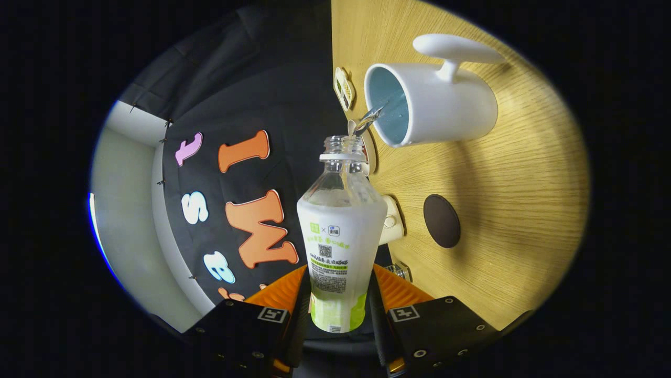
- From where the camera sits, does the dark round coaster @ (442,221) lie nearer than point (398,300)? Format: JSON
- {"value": false}
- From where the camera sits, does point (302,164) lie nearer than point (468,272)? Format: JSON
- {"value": false}
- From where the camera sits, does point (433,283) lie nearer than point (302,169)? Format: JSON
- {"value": true}
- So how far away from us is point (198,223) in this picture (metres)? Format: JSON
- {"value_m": 0.712}
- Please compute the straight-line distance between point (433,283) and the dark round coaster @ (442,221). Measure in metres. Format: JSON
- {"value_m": 0.211}
